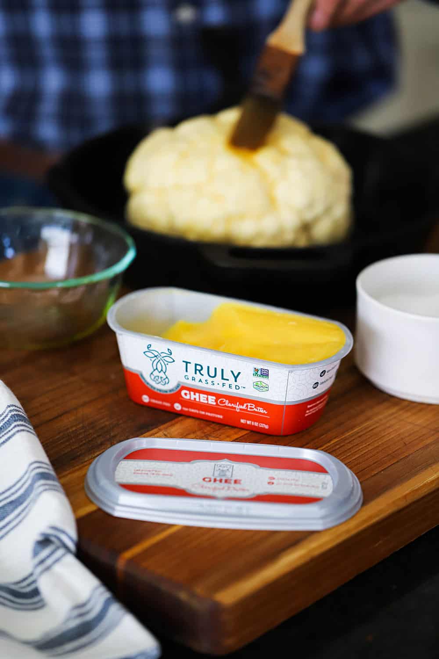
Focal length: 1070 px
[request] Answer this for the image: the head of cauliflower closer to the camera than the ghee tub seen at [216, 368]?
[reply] nope
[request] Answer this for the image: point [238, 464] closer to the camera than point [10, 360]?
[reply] yep
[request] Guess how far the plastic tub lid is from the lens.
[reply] 57.1 cm
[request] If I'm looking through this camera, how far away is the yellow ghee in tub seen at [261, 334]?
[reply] 63.4 cm
